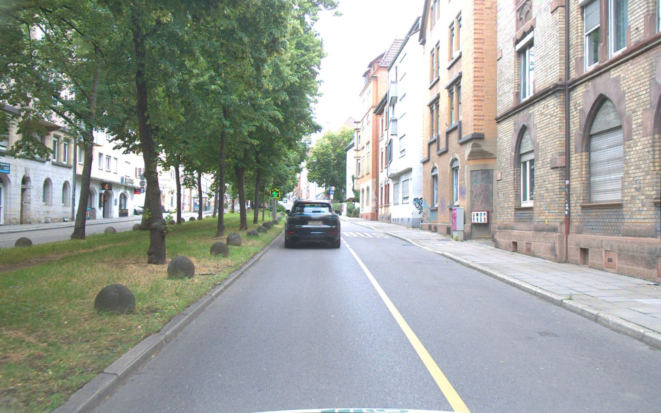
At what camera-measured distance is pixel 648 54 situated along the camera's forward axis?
38.2 feet

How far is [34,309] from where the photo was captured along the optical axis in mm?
6832

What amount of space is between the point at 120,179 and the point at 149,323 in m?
51.9

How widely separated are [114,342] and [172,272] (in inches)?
179

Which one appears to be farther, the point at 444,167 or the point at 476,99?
the point at 444,167

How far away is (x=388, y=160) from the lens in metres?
44.9

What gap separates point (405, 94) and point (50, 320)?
1348 inches

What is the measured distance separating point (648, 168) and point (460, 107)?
1520 centimetres

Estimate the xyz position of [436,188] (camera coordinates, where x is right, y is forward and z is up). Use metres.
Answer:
(5.68, 31.43, 0.77)

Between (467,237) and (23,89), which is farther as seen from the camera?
(467,237)

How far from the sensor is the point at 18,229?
3100cm

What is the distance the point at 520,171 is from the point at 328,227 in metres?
6.67

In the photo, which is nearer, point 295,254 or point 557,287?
point 557,287

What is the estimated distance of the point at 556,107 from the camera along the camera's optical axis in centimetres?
1546

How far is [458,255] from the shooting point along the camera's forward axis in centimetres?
1689

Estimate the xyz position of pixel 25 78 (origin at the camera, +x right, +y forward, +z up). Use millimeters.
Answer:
(-5980, 10710, 2283)

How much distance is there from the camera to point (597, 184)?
1403 cm

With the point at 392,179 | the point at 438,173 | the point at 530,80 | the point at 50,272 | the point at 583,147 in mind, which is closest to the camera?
the point at 50,272

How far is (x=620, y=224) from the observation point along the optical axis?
1266cm

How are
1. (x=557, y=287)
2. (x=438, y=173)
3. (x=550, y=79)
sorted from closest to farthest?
1. (x=557, y=287)
2. (x=550, y=79)
3. (x=438, y=173)

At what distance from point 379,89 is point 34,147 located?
45.7 meters

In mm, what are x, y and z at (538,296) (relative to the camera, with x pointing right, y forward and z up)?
(3703, 10154, -1634)

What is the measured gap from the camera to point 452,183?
89.5ft
